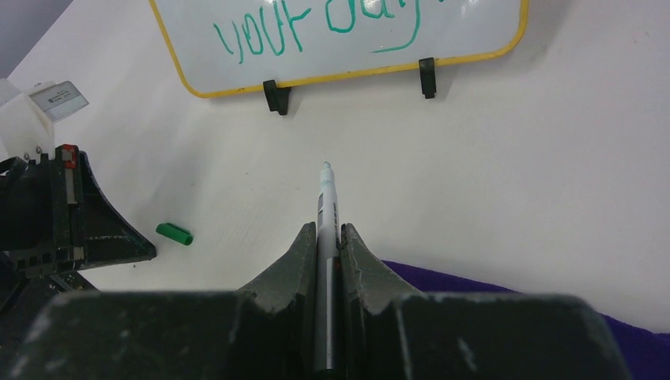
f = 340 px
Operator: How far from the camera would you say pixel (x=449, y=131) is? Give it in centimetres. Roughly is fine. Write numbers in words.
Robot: Thirty-one centimetres
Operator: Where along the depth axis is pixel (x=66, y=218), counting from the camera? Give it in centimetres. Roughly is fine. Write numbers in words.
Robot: Twenty-six centimetres
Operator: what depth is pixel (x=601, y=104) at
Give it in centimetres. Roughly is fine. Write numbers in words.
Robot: Twenty-eight centimetres
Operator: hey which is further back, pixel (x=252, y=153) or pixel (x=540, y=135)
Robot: Pixel (x=252, y=153)
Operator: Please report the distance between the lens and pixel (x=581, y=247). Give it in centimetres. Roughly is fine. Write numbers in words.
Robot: Twenty-five centimetres
